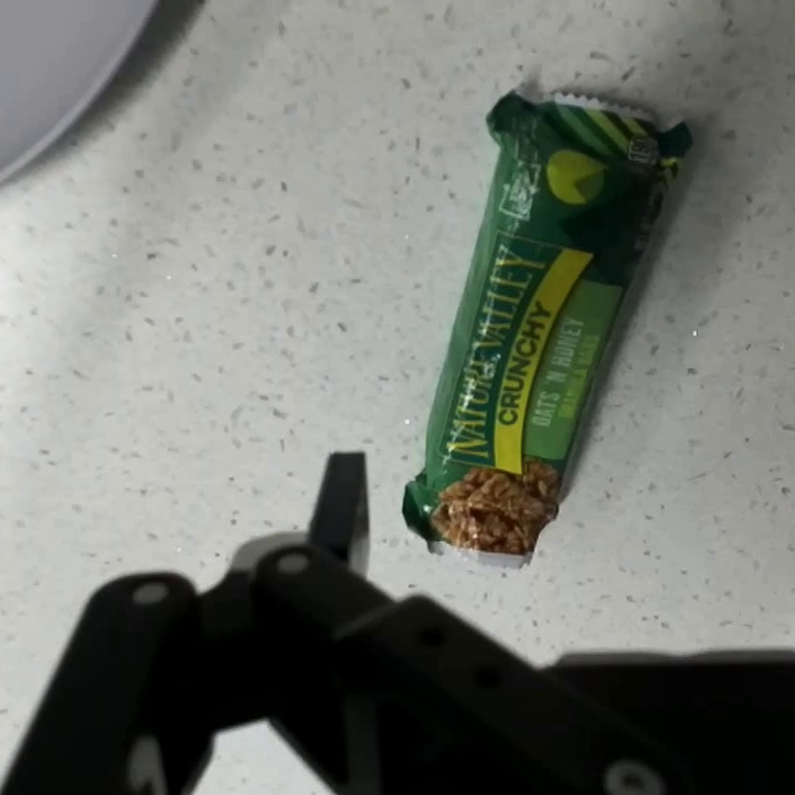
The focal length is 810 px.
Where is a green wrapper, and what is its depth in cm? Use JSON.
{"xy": [590, 161], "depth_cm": 19.4}
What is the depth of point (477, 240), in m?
0.213
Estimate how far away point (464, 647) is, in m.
0.088
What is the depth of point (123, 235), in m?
0.218
